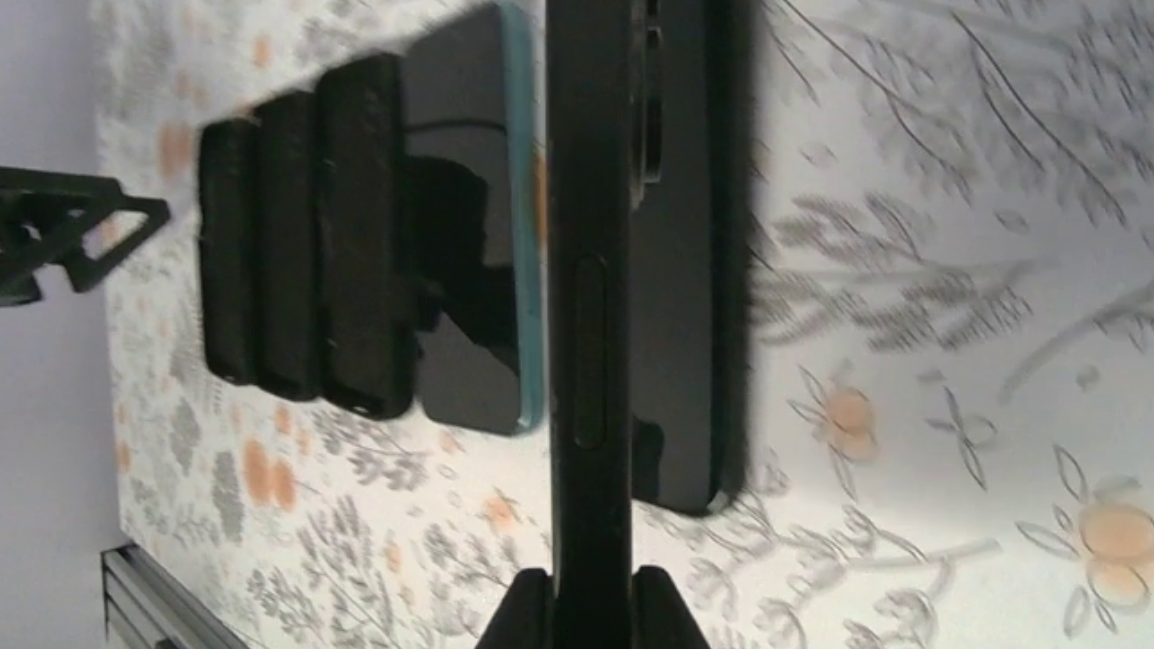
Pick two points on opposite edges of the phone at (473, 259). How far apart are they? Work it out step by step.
Actual size ≈ 14.5 cm
Endpoints: (466, 14), (478, 430)
Size in pixels = √((478 − 466)² + (430 − 14)²) = 416 px
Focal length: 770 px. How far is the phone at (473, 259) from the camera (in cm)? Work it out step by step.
Depth = focal length × actual size / size in pixels = 770 × 14.5 / 416 = 26.8 cm
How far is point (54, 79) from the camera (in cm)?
71.1
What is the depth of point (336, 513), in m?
0.386
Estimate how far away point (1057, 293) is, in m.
0.149
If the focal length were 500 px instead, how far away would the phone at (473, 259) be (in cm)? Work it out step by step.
Depth = focal length × actual size / size in pixels = 500 × 14.5 / 416 = 17.4 cm
